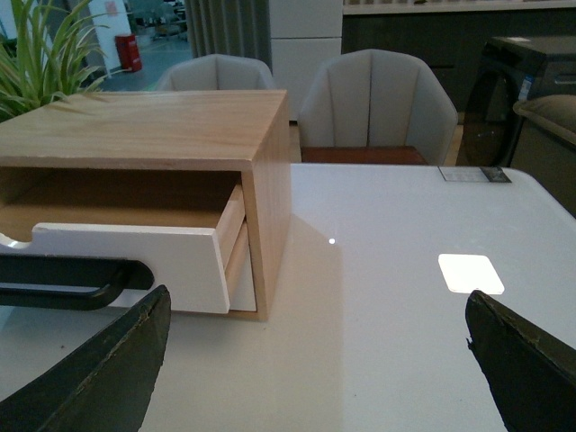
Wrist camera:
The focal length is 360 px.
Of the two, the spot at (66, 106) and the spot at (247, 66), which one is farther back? The spot at (247, 66).
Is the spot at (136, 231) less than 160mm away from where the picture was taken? No.
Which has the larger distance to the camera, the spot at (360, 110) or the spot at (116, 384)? The spot at (360, 110).
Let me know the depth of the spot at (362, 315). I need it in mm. ~455mm.
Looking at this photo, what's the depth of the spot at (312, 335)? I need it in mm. ~428mm.
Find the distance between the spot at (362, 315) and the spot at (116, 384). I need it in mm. ~412mm.
